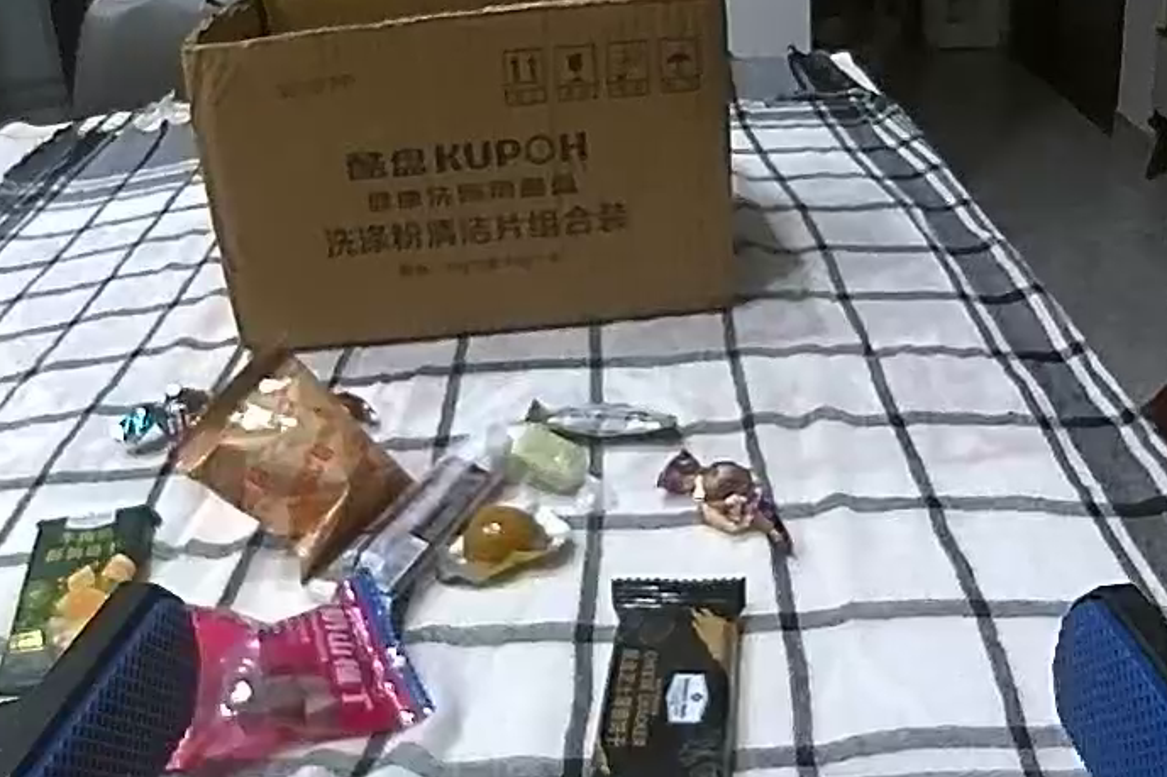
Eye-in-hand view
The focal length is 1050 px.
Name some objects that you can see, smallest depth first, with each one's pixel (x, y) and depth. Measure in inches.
- wrapped candy: [339, 667]; 10.9 in
- wrapped candy: [502, 539]; 13.2 in
- wrapped candy: [729, 498]; 13.5 in
- wrapped candy: [588, 422]; 15.6 in
- wrapped candy: [165, 422]; 16.1 in

